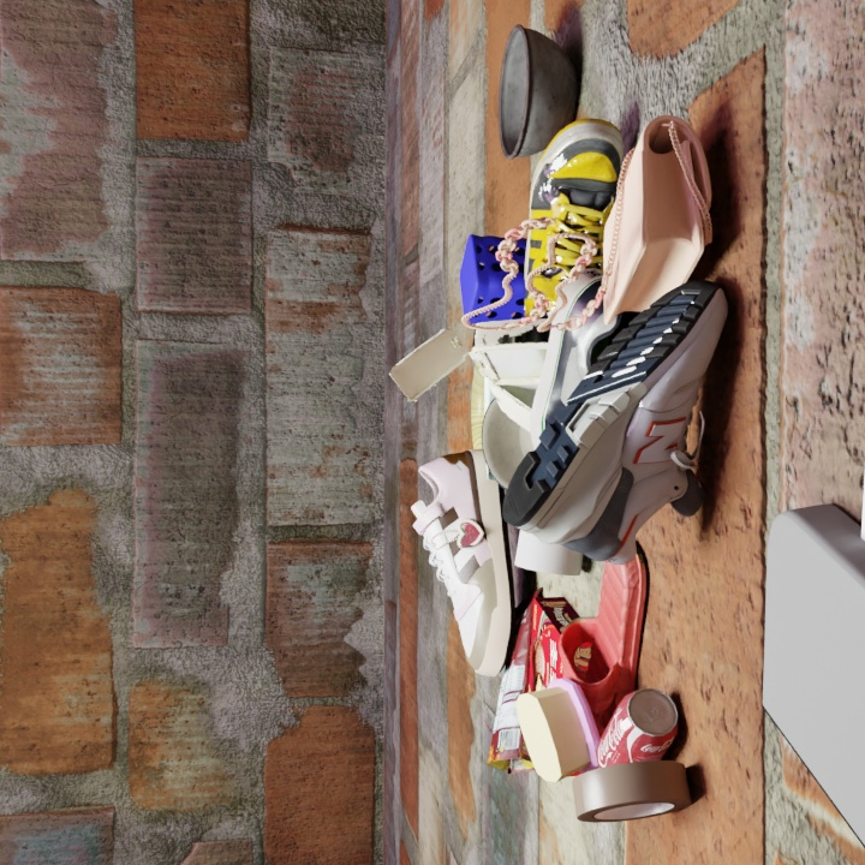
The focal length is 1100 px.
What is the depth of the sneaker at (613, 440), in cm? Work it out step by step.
Edge pixels: (722, 289), (566, 551)
Physical span across the line of sight ≈ 23.7 cm
Apparent span = √((722 - 566)² + (551 - 289)²) = 305 px
Distance from the camera = focal length · physical span / apparent span = 1100 · 23.7 / 305 = 85.5 cm
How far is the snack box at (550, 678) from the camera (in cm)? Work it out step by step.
Edge pixels: (536, 597), (567, 776)
Physical span across the line of sight ≈ 20.0 cm
Apparent span = √((567 - 536)² + (776 - 597)²) = 182 px
Distance from the camera = focal length · physical span / apparent span = 1100 · 20.0 / 182 = 120.9 cm
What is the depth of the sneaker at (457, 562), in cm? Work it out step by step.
Edge pixels: (448, 454), (485, 676)
Physical span across the line of sight ≈ 28.6 cm
Apparent span = √((485 - 448)² + (676 - 454)²) = 225 px
Distance from the camera = focal length · physical span / apparent span = 1100 · 28.6 / 225 = 139.8 cm
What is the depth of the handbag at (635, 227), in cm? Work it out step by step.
Edge pixels: (465, 327), (701, 146)
Physical span across the line of sight ≈ 23.3 cm
Apparent span = √((701 - 465)² + (327 - 146)²) = 297 px
Distance from the camera = focal length · physical span / apparent span = 1100 · 23.3 / 297 = 86.3 cm
